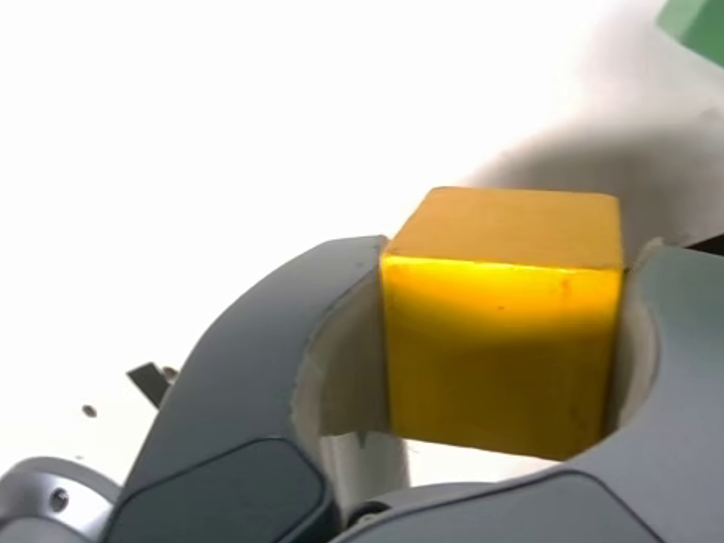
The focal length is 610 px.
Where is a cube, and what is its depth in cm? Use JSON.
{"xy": [504, 318], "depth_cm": 10.1}
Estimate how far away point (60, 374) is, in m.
0.310
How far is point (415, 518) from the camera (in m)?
0.061
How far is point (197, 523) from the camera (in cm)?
6.6
